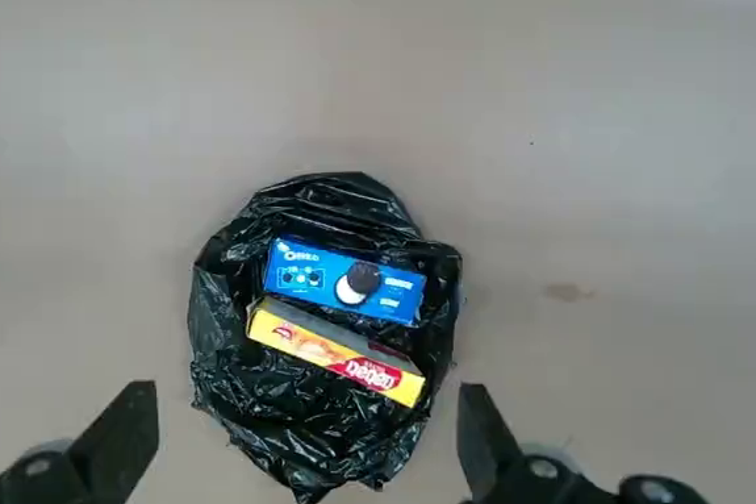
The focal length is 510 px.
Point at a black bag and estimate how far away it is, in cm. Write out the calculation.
Pixel: (318, 432)
Edges: (220, 230), (425, 423)
Span in pixels = √((425 - 220)² + (423 - 230)²) = 282 px
Physical span ≈ 33.3 cm
Depth = focal length · physical span / span in pixels = 510 · 33.3 / 282 = 60.2 cm
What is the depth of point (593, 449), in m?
0.677
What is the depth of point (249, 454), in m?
0.610
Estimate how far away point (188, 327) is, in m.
0.616
